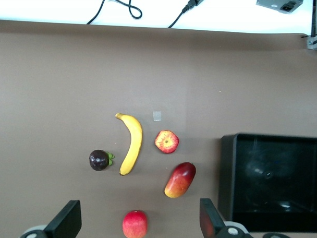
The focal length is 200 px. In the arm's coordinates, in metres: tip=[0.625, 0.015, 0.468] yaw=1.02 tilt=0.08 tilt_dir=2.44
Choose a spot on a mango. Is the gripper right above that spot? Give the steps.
Mango: pixel (180, 181)
Where the gripper would land: (149, 146)
Error right in the picture ≈ 0.089 m
Error up in the picture ≈ -0.098 m
Picture right, in the arm's axes = (cos(yaw), sin(yaw)) = (cos(1.02), sin(1.02)) = (0.523, 0.852)
Picture up, in the arm's axes = (-sin(yaw), cos(yaw)) = (-0.852, 0.523)
Move = error right × picture right + error up × picture up = 0.089 × (0.523, 0.852) + (-0.098) × (-0.852, 0.523) = (0.130, 0.025) m
Goal = tip + move = (0.625, 0.015) + (0.130, 0.025) = (0.755, 0.040) m
Distance to move = √(0.130² + 0.025²) = 0.132 m
Lined up (within 0.02 m)? 0.132 ≥ 0.02, so no
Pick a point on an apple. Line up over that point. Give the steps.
Apple: pixel (167, 141)
Where the gripper would land: (149, 146)
Error right in the picture ≈ 0.051 m
Error up in the picture ≈ 0.018 m
Picture right, in the arm's axes = (cos(yaw), sin(yaw)) = (cos(1.02), sin(1.02)) = (0.523, 0.852)
Picture up, in the arm's axes = (-sin(yaw), cos(yaw)) = (-0.852, 0.523)
Move = error right × picture right + error up × picture up = 0.051 × (0.523, 0.852) + 0.018 × (-0.852, 0.523) = (0.011, 0.053) m
Goal = tip + move = (0.625, 0.015) + (0.011, 0.053) = (0.636, 0.068) m
Distance to move = √(0.011² + 0.053²) = 0.054 m
Already lined up (within 0.02 m)? 0.054 ≥ 0.02, so no
